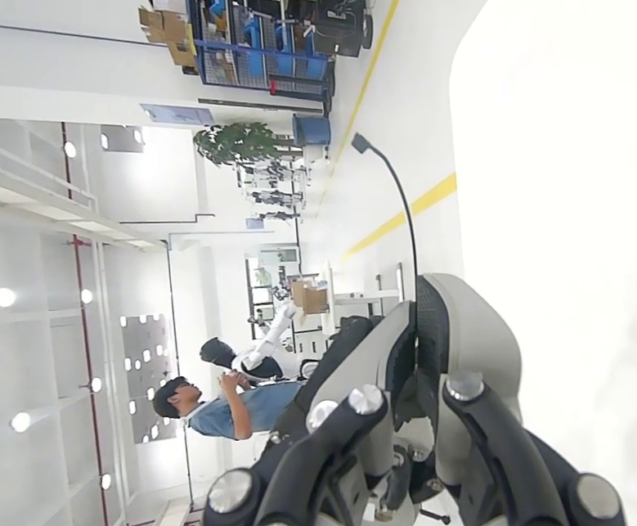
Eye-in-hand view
Query: How far does the camera sit from pixel [74, 92] in metres? Digits only.
Result: 4.81
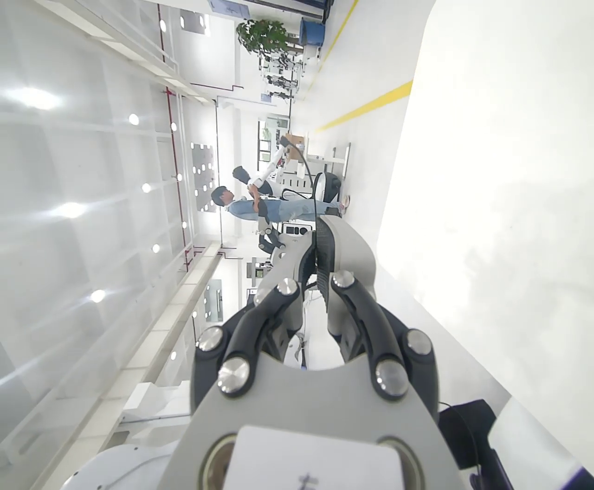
Query: How far does the camera sit from the potted plant at [263, 33] in metres? Digits only.
Result: 4.23
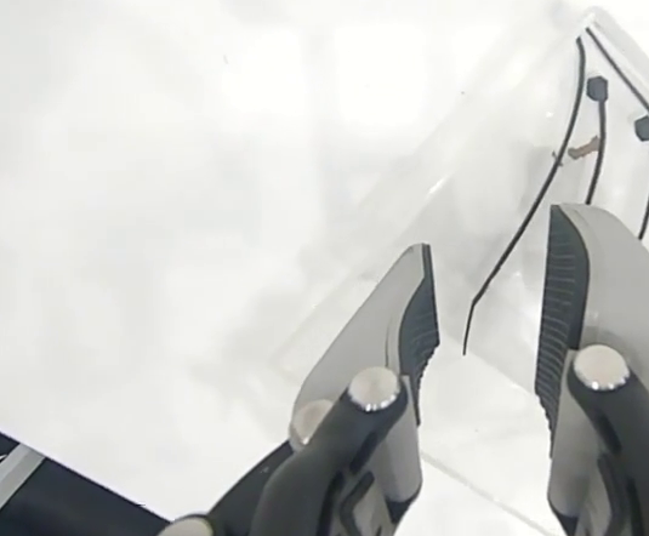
Query: How far does the camera sit from pixel [286, 56] in metres? Digits only.
Result: 0.13
